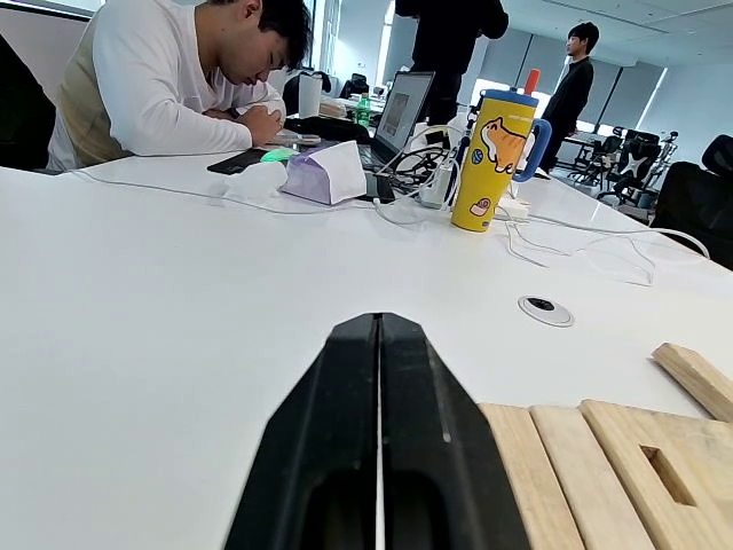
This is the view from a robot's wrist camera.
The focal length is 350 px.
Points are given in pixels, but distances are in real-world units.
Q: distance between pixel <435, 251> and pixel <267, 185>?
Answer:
Roughly 26.7 centimetres.
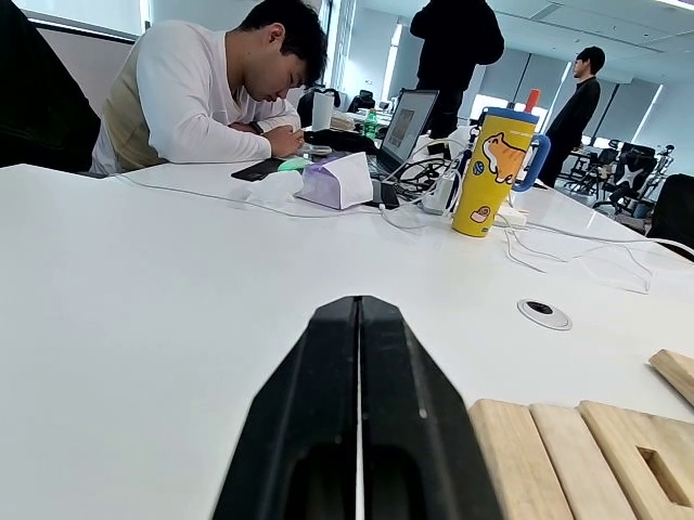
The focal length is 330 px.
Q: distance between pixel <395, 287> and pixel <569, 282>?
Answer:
Roughly 29.7 centimetres.
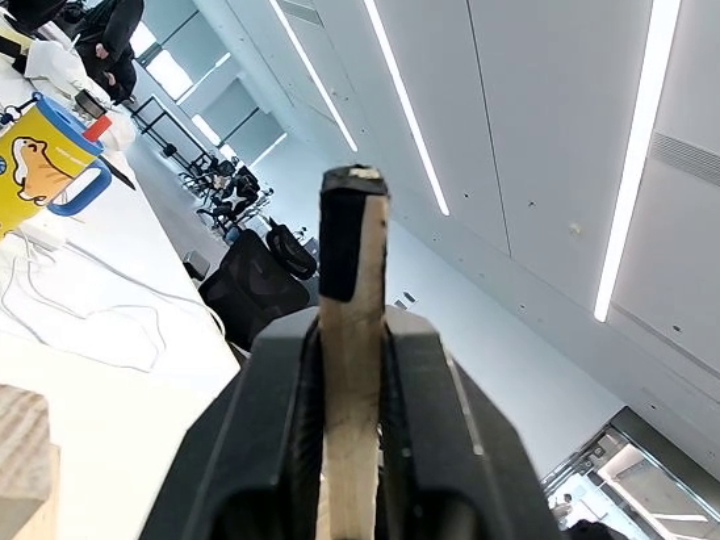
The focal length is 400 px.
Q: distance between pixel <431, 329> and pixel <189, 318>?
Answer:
Roughly 90.6 centimetres.
